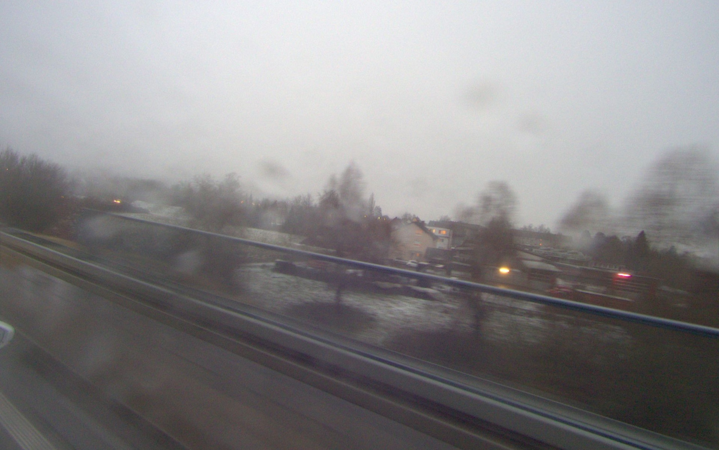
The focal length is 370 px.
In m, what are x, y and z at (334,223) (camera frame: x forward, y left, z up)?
(37.51, 2.64, 1.16)

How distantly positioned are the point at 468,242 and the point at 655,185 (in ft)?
48.7

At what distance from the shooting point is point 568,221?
29.2 meters

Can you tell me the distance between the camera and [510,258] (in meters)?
14.6

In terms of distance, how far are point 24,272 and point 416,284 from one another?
21.1 ft

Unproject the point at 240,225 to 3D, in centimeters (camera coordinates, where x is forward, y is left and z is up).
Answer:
(4499, 1466, 113)

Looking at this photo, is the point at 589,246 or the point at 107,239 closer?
the point at 107,239

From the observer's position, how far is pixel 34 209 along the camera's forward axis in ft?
120

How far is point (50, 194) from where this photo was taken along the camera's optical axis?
36753mm

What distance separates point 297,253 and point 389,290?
1200 millimetres

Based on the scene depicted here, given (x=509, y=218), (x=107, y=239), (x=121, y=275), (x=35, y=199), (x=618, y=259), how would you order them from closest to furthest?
(x=121, y=275), (x=107, y=239), (x=618, y=259), (x=509, y=218), (x=35, y=199)

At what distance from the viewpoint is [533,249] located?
1421 centimetres

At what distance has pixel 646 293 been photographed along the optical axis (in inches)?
706

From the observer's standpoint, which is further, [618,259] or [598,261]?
[618,259]

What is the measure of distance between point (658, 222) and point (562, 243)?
11.2m

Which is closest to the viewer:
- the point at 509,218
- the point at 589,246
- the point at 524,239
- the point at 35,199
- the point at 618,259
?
the point at 524,239

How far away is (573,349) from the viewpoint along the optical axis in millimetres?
29525

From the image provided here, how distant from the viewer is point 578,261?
88.6 ft

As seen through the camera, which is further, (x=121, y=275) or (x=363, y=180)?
(x=363, y=180)

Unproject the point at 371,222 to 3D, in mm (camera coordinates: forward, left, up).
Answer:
(40849, -1170, 1346)

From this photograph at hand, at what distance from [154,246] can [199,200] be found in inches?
752

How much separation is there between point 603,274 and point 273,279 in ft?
73.5

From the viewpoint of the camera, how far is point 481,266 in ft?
50.6
